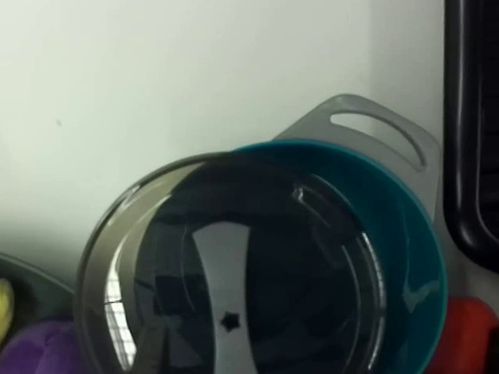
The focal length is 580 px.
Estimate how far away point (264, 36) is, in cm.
27.5
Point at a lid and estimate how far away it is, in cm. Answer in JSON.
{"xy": [231, 263], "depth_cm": 19.7}
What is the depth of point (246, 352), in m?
0.196
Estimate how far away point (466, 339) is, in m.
0.252
